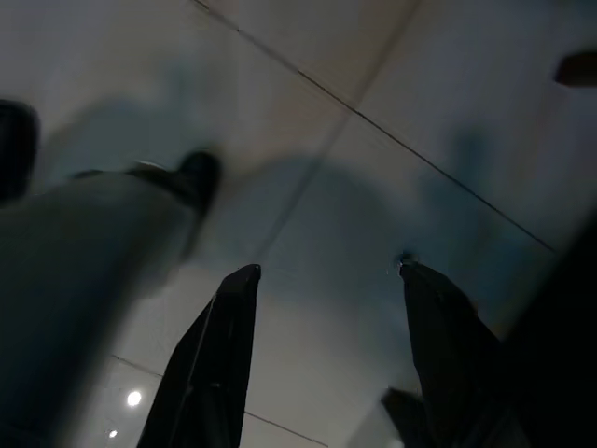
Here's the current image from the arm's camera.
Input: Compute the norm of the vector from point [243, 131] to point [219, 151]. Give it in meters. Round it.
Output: 0.05
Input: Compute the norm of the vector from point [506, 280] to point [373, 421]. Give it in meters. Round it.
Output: 0.41
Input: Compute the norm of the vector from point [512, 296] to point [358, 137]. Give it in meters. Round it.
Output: 0.52
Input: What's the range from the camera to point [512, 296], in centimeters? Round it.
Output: 82
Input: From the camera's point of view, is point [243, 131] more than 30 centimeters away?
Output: Yes
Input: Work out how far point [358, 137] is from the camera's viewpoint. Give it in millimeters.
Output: 624
